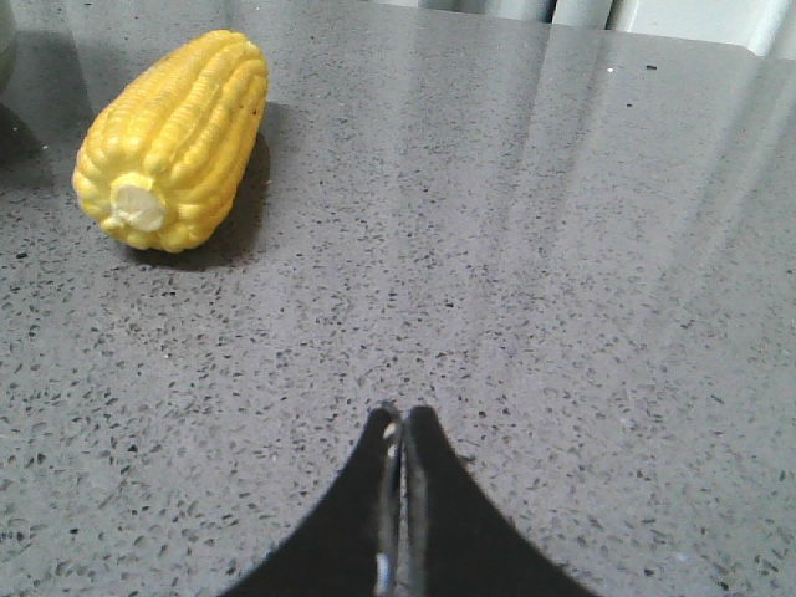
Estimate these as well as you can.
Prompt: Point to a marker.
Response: I don't see a marker.

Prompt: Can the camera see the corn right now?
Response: yes

